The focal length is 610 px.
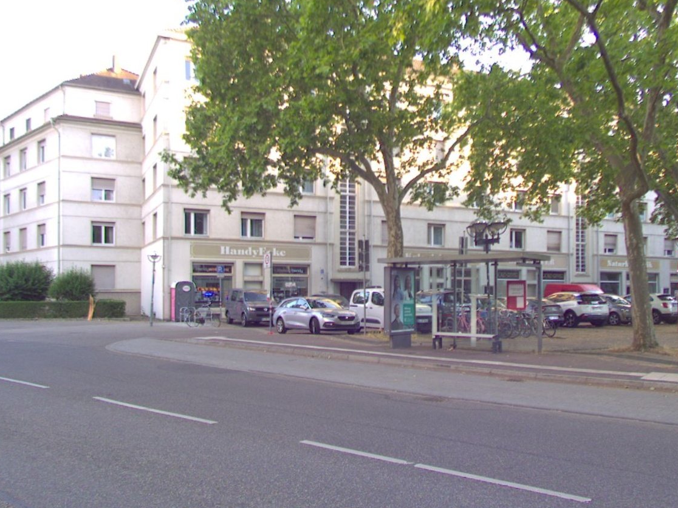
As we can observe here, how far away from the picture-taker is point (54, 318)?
34636mm

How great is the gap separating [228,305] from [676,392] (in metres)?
26.4

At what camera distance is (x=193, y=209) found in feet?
120

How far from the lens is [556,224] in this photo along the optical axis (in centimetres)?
4929

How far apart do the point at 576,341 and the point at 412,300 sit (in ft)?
21.0

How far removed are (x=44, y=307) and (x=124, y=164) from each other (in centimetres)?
1292

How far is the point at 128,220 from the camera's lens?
43474 millimetres

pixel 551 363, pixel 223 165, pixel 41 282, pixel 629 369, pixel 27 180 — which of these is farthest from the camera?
pixel 27 180

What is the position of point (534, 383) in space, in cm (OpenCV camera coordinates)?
(379, 244, 1166)

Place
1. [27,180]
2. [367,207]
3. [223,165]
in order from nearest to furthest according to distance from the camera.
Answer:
[223,165], [367,207], [27,180]

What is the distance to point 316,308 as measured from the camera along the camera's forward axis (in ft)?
79.6

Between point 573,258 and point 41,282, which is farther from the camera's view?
point 573,258

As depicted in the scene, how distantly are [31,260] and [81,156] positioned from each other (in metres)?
9.04

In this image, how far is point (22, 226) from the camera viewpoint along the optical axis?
153ft

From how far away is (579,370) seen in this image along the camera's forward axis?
12344 mm

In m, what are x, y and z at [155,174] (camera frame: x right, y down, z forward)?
(-11.84, -4.98, 39.39)

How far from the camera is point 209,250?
36.8m

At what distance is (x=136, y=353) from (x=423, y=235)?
29.4 m

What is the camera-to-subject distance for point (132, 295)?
4323cm

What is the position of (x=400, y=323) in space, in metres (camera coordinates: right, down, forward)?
(1.74, 1.93, 17.03)

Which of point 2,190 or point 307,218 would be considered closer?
point 307,218

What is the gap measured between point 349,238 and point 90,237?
18.1 meters

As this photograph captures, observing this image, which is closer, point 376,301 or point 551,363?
point 551,363
